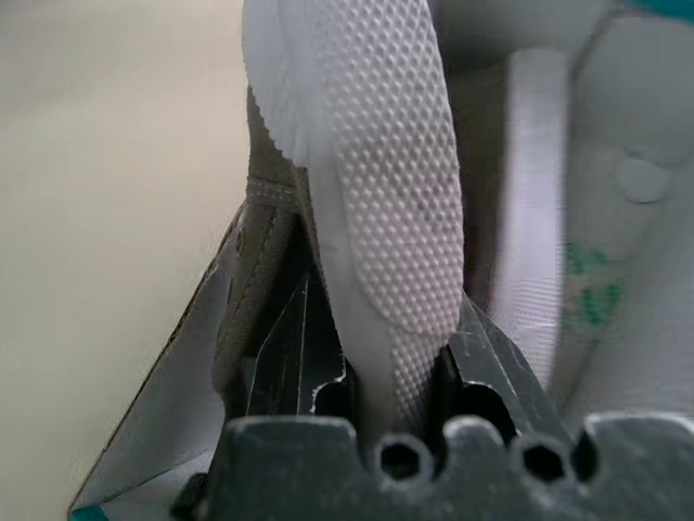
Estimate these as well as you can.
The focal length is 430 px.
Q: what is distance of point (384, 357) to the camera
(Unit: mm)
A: 61 millimeters
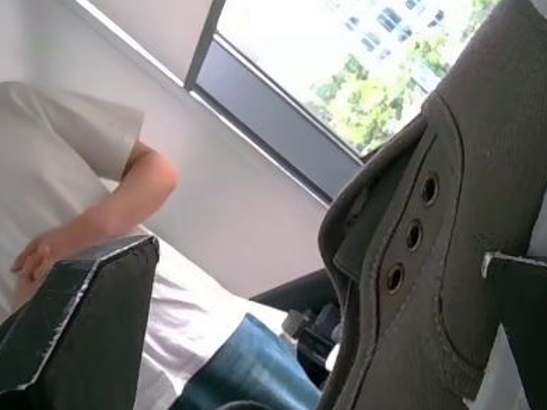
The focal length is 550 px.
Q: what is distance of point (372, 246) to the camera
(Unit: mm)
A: 163 millimeters
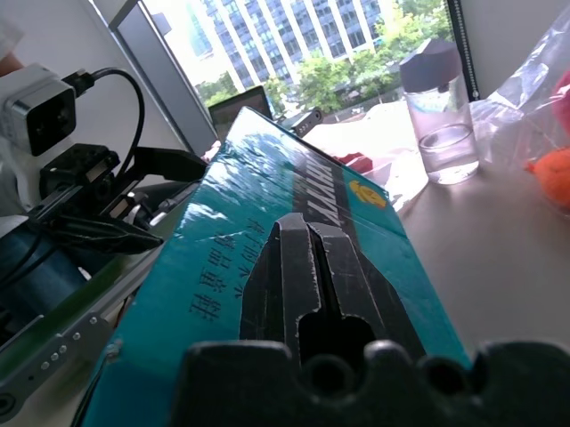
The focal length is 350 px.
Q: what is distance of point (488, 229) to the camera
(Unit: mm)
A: 317 millimeters
